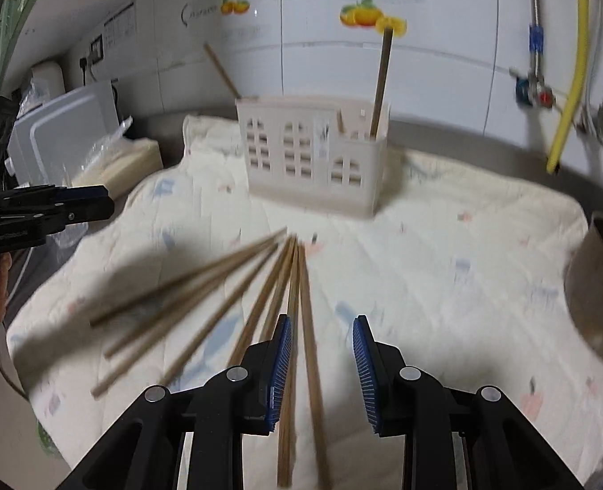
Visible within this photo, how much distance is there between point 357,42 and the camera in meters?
0.320

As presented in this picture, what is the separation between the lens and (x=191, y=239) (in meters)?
0.325

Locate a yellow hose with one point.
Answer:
(581, 63)

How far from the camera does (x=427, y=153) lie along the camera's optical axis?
357 mm

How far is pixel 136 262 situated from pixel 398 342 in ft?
0.997

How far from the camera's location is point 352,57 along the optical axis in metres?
0.339

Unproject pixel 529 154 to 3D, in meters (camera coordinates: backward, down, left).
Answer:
(-0.279, -0.136, -0.327)

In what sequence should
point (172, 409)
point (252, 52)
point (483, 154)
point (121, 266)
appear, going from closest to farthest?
1. point (172, 409)
2. point (121, 266)
3. point (483, 154)
4. point (252, 52)

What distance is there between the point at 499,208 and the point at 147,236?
1.653 feet

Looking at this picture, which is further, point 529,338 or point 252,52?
point 252,52

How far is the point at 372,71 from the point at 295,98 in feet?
0.415

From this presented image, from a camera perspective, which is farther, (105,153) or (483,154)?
(105,153)

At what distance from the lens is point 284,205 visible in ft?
1.232

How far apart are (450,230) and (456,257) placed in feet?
0.185

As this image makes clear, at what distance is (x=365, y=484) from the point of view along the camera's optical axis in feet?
0.384

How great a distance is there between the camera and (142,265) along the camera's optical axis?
0.291m

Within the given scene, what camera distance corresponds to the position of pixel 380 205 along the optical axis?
36.5 cm

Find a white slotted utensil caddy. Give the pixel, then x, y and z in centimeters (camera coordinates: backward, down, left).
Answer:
(311, 157), at (-31.4, -10.4, -1.0)

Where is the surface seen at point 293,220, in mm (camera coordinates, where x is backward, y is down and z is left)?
(-345, -30, 10)
